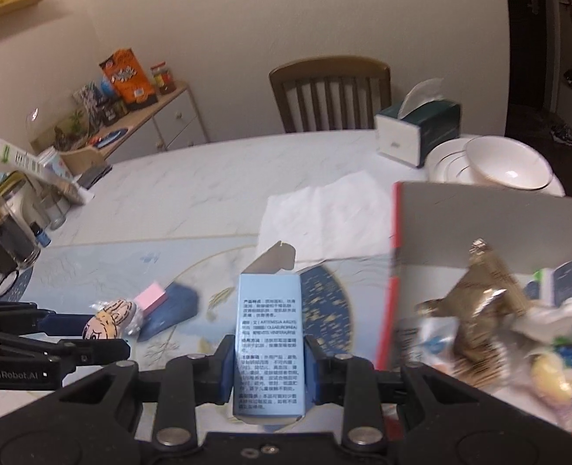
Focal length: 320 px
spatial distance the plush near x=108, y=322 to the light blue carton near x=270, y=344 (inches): 6.1
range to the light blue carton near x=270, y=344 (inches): 5.0
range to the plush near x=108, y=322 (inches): 8.4
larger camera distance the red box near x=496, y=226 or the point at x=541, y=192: red box near x=496, y=226
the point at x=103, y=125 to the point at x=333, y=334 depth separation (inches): 31.5
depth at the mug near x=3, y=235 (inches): 19.4
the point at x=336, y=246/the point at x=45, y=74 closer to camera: point at x=336, y=246
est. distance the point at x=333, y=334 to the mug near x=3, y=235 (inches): 26.5
